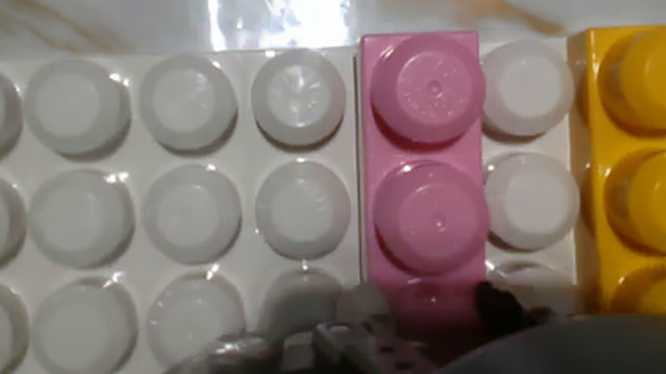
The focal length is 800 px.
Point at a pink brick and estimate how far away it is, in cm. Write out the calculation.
Location: (419, 68)
Edges: (420, 35), (428, 332)
Apparent size = √((428 − 420)² + (332 − 35)²) = 297 px
True size ≈ 7.0 cm
Depth = focal length × true size ÷ apparent size = 800 × 7.0 ÷ 297 = 18.9 cm
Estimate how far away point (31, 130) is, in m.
0.235
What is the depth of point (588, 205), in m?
0.231
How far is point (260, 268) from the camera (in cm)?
23.8
